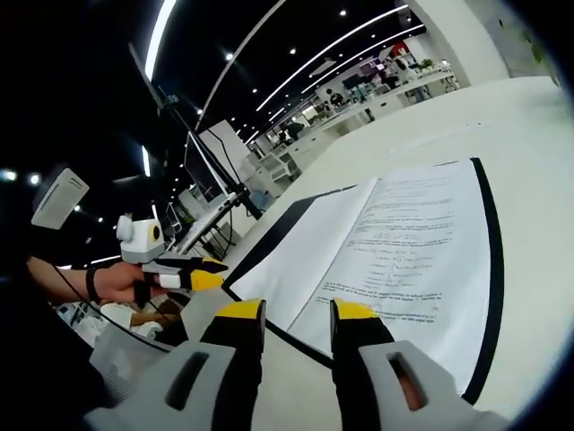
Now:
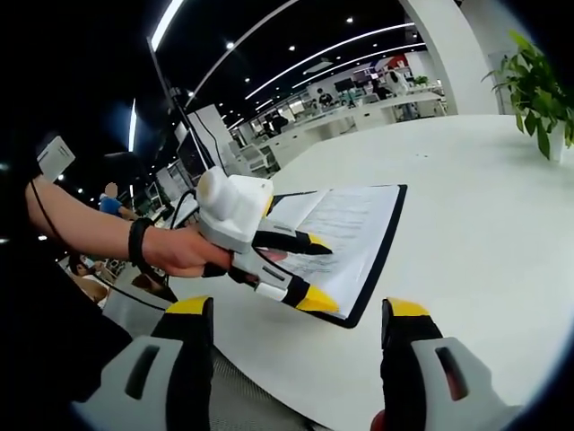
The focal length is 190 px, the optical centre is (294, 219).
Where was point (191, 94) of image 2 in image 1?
[200, 112]
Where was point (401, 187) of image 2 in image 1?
[473, 161]
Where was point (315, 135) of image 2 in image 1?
[333, 133]
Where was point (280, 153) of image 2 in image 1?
[300, 158]
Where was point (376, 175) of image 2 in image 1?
[432, 152]
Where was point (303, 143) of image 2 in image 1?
[323, 143]
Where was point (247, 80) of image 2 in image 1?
[254, 91]
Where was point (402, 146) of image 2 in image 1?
[444, 119]
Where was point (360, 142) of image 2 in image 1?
[391, 125]
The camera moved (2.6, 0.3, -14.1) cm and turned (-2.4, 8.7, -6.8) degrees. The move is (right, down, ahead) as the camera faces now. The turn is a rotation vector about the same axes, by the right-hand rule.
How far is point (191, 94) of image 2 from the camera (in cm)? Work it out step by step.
Match in image 1: (200, 112)
Lens distortion: too large to triangulate
Depth ≈ 299.3 cm
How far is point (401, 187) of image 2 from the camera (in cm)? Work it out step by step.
Match in image 1: (473, 161)
Lens distortion: too large to triangulate
Depth ≈ 36.1 cm
